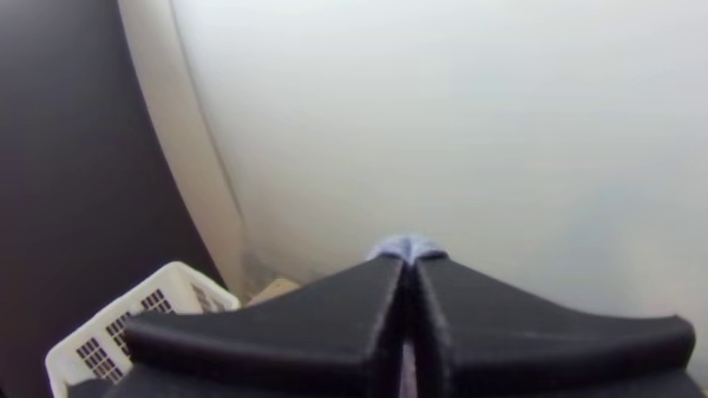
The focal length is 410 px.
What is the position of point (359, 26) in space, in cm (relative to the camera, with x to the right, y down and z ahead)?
(0.3, -28.0, 62.1)

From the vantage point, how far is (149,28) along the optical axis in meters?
1.198

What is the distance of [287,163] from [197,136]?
48.6 centimetres

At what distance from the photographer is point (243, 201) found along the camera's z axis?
1237mm

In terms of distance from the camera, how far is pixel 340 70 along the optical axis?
0.696 meters

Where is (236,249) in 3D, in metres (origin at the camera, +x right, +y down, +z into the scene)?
(-0.451, 0.199, 1.506)

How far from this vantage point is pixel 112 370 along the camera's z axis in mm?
990

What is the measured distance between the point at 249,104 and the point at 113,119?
0.918m

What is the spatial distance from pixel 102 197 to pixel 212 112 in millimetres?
804

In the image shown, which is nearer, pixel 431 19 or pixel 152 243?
pixel 431 19

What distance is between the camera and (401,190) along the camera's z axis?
0.746 meters

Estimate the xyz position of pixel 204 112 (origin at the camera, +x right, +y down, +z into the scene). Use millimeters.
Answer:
(-456, -247, 1149)

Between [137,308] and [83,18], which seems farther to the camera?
[83,18]

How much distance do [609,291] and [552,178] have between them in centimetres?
22.3

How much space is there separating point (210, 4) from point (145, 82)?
73.6 cm

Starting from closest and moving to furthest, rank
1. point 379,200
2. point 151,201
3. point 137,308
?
point 379,200
point 137,308
point 151,201

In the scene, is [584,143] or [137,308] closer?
[584,143]

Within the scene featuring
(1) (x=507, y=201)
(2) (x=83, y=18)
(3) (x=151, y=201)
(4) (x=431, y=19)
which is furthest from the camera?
(3) (x=151, y=201)

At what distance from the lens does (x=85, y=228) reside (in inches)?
56.77

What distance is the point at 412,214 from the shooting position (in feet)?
2.486

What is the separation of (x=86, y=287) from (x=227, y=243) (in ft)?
2.354

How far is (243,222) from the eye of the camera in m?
1.320

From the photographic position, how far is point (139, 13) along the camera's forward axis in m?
1.214
